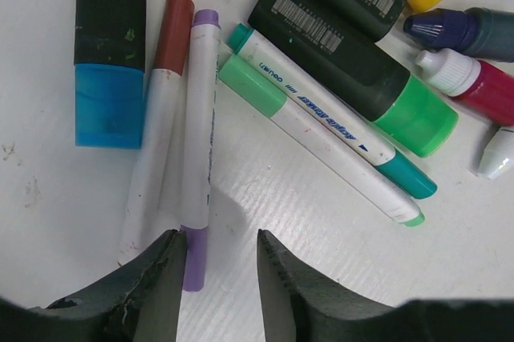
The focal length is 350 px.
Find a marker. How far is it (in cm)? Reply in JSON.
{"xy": [175, 29], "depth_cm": 13.5}
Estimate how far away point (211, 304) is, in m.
0.170
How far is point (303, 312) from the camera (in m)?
0.066
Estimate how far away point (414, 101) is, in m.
0.151
